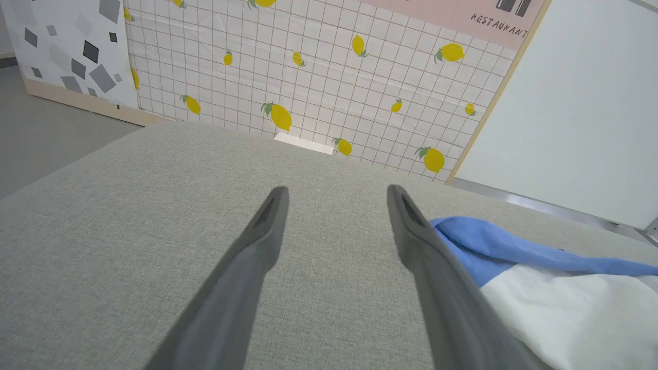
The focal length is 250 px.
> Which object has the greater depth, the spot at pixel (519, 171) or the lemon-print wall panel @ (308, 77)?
The spot at pixel (519, 171)
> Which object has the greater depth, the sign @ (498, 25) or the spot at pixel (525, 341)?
The sign @ (498, 25)
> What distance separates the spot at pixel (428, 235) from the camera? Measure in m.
Approx. 0.077 meters
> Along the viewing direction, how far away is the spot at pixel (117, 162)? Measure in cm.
Approx. 30.1 centimeters
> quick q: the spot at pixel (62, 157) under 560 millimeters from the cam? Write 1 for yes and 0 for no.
0
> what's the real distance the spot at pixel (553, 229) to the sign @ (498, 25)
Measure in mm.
Approx. 611 millimeters
